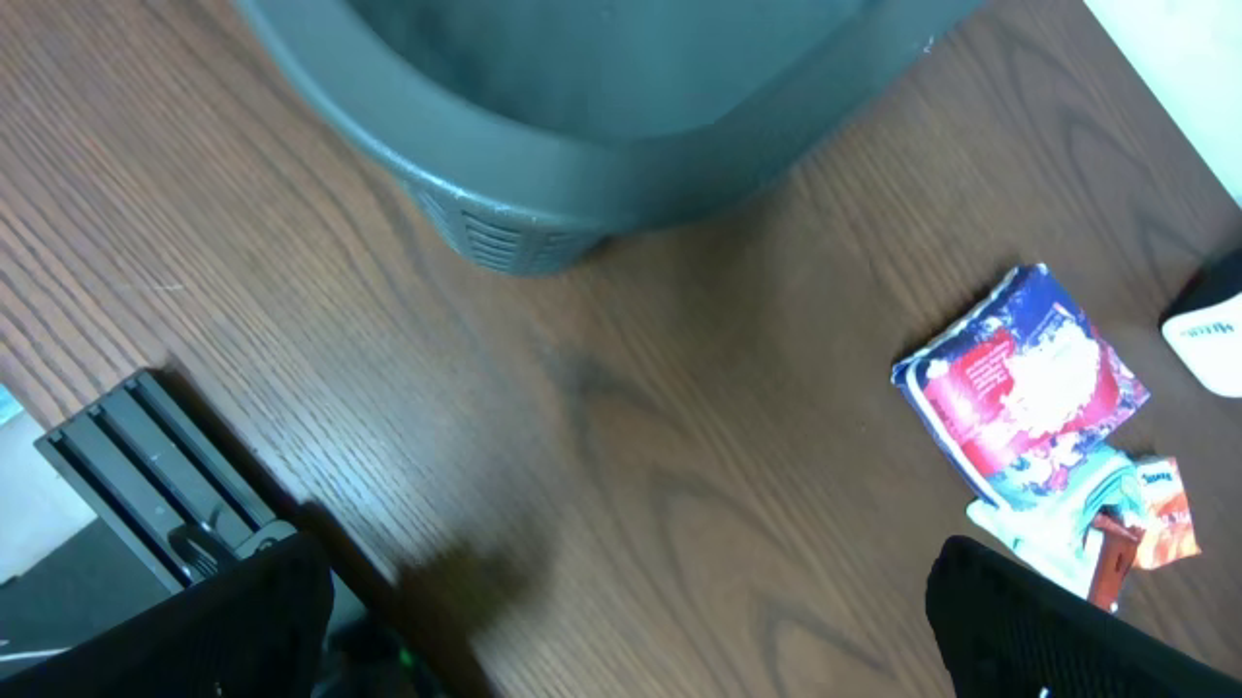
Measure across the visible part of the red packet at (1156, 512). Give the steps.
Physical size ≈ 7.3 cm
Endpoints: (1143, 462), (1169, 561)
Size in pixels = sqrt((1169 - 1143)^2 + (561 - 462)^2) = 102 px
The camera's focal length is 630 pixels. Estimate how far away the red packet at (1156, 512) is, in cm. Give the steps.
Distance from the camera = focal length * physical size / size in pixels = 630 * 7.3 / 102 = 45.1 cm
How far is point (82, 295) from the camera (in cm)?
34.7
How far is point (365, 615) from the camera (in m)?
0.337
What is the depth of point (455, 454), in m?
0.381
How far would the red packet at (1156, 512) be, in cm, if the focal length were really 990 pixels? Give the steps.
Distance from the camera = focal length * physical size / size in pixels = 990 * 7.3 / 102 = 70.9 cm
